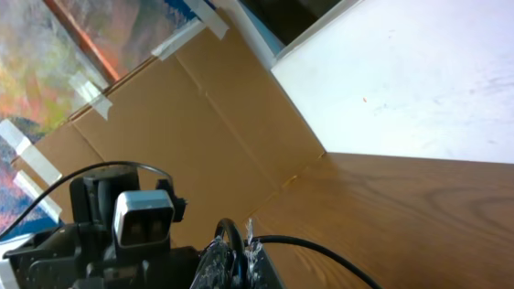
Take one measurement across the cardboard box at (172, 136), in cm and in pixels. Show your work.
Actual size ≈ 57.7 cm
Edge pixels: (128, 76), (235, 220)
Apparent size = sqrt((235 - 128)^2 + (220 - 76)^2) = 179 px
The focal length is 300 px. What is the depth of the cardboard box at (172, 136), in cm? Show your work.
Distance from the camera = focal length * actual size / apparent size = 300 * 57.7 / 179 = 96.7 cm
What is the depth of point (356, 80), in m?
0.666
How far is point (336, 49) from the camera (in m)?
0.660
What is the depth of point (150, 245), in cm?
25.6
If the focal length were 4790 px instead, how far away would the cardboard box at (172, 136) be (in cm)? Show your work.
Distance from the camera = focal length * actual size / apparent size = 4790 * 57.7 / 179 = 1544.0 cm
